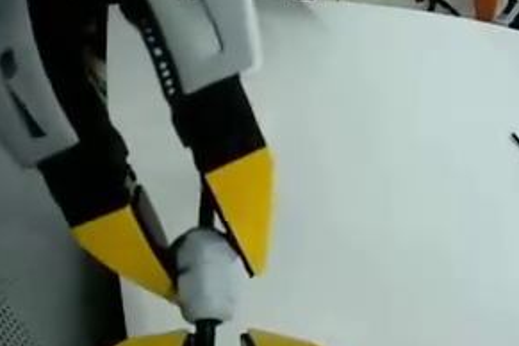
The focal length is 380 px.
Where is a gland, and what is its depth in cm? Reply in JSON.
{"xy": [207, 273], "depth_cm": 11.8}
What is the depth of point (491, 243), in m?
0.275
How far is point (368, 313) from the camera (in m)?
0.230
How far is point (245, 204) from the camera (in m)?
0.118
